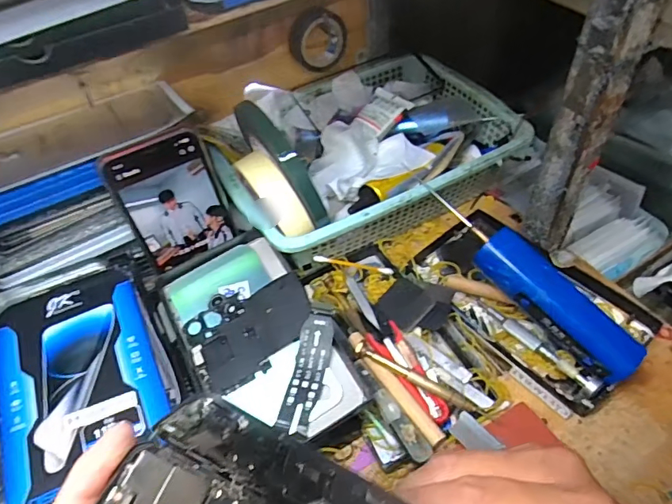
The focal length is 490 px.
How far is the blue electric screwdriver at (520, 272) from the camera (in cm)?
37.1
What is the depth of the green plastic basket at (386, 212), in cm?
47.3
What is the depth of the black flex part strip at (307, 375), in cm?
34.0
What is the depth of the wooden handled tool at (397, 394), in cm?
35.2
